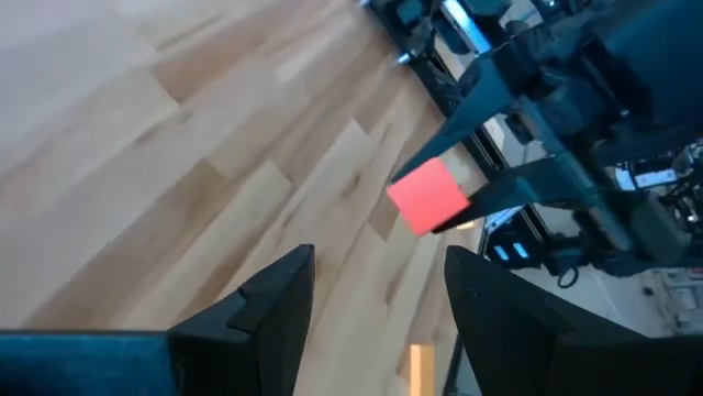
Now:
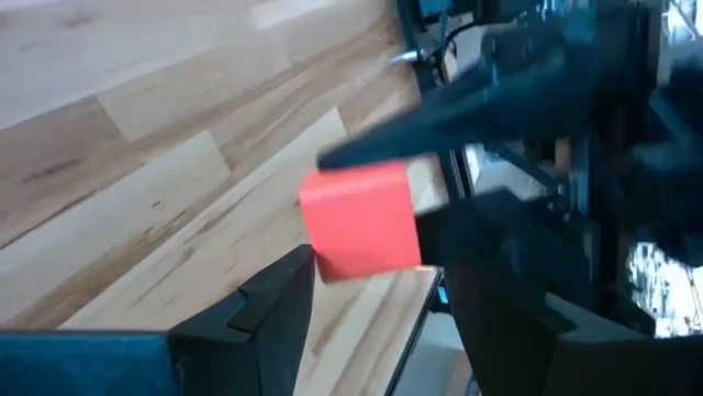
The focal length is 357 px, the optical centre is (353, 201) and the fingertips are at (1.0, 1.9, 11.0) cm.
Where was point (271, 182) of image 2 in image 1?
[321, 183]
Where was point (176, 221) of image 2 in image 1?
[265, 223]
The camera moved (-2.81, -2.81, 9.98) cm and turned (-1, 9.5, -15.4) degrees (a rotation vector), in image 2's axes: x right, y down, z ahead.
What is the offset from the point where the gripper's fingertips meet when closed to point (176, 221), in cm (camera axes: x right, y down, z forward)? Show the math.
In image 1: (265, 223)
Lens distortion: small
Corrected for the turn = (265, 223) rotated by (1, -9.5, 15.4) degrees = (198, 184)
Parallax in y = 184 − 221 = -37 px
Pixels from centre = 184 − 201 = -17 px
Depth = (focal length × move down − pixels from centre × move ahead) ÷ parallax = (357 × (-2.81) − (-17) × 9.98) ÷ (-37) = (-1003.17 − (-169.66)) ÷ (-37) = -833.51 ÷ (-37) = 22.5 cm
Right of the camera = (x − centre x) × depth ÷ focal length = (176 − 353) × 22.5 ÷ 357 = -11.2 cm
Down from the camera = (y − centre y) × depth ÷ focal length = (221 − 201) × 22.5 ÷ 357 = 1.3 cm
From the fingertips = (right, down, depth) − fingertips = (-11.2, 1.3, 22.5) − (1.0, 1.9, 11.0) = (-12.2, -0.6, 11.5) cm
Is that point where the fingertips would close? no
